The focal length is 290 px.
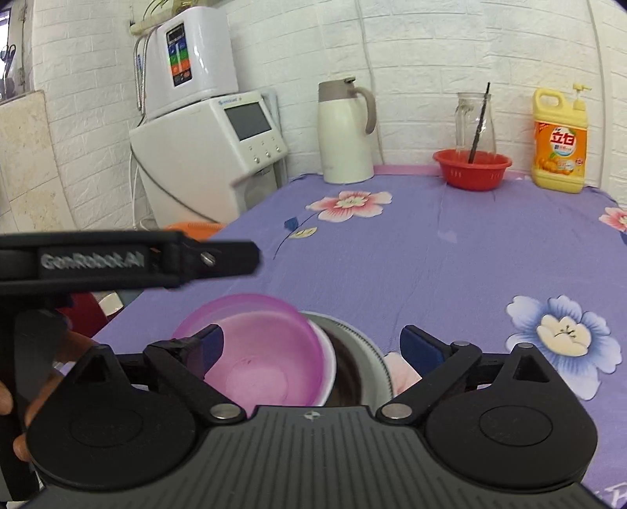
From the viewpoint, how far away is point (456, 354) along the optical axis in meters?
0.080

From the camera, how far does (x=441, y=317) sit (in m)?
0.261

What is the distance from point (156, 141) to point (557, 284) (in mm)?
961

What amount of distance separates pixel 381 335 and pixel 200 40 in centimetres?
77.9

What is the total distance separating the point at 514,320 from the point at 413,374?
0.401 feet

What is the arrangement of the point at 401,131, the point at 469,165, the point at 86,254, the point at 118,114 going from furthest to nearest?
the point at 118,114
the point at 401,131
the point at 469,165
the point at 86,254

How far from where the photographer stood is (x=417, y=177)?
25.95 inches

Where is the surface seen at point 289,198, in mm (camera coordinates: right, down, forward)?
(-53, -126, 643)

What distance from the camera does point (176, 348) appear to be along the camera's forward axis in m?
0.084

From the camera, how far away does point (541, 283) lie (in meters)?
0.265

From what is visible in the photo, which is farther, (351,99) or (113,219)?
(113,219)

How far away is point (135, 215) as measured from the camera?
912 mm

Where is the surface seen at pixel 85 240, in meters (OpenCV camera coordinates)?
(-0.078, -0.005, 0.077)

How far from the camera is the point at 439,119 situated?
0.641m

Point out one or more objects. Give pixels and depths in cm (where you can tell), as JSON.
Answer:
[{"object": "tabletop", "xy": [451, 255], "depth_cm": 35.0}, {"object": "pink bowl", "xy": [259, 352], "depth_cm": 20.3}, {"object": "plate", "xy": [370, 352]}]

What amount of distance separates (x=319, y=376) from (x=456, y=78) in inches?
29.22

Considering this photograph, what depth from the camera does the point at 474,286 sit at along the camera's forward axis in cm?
28.9

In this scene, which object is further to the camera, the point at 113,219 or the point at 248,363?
the point at 113,219
